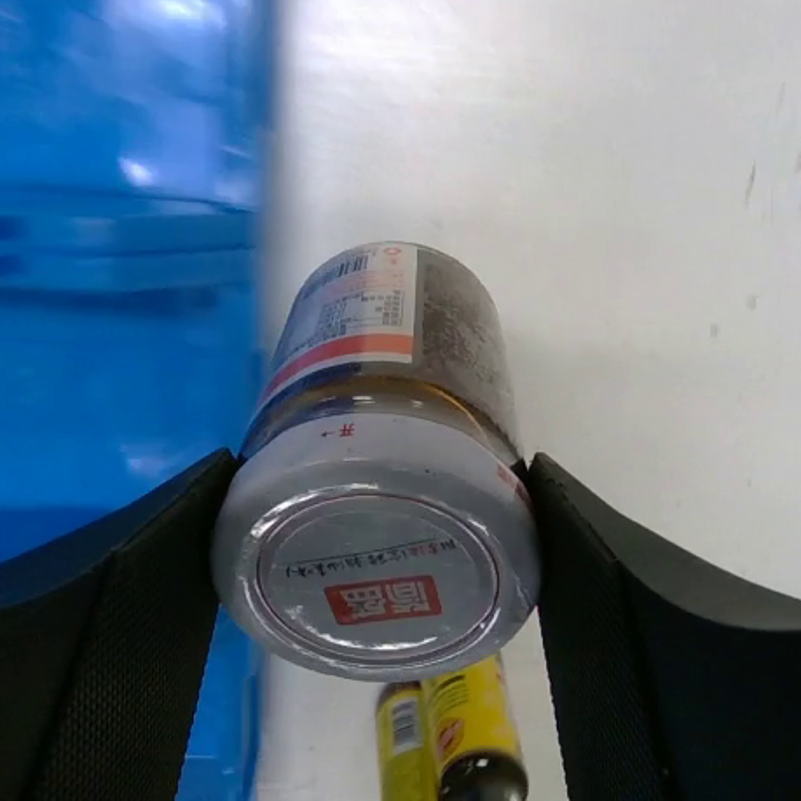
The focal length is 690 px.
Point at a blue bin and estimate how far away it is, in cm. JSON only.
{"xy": [58, 119], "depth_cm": 29.4}
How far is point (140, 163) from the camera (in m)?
0.30
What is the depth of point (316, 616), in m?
0.13
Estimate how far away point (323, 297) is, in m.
0.16
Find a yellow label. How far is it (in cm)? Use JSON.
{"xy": [466, 704], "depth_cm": 29.8}
